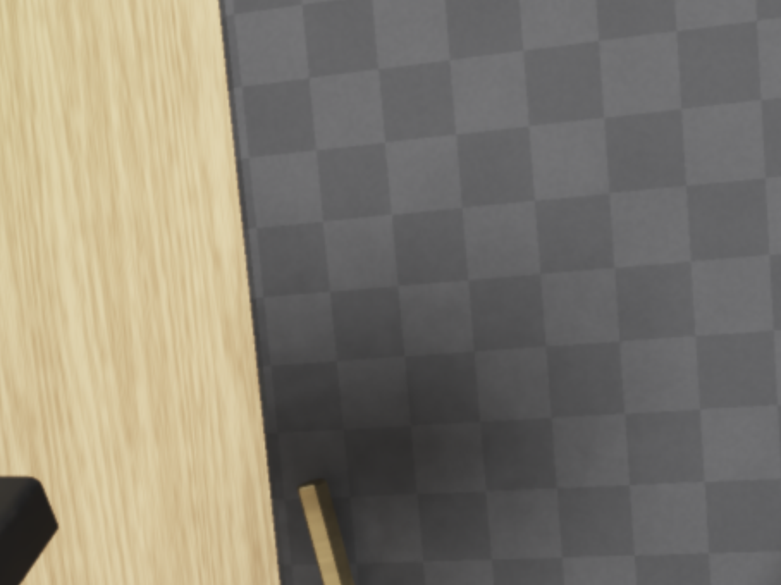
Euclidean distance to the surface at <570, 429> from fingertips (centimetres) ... 2.3
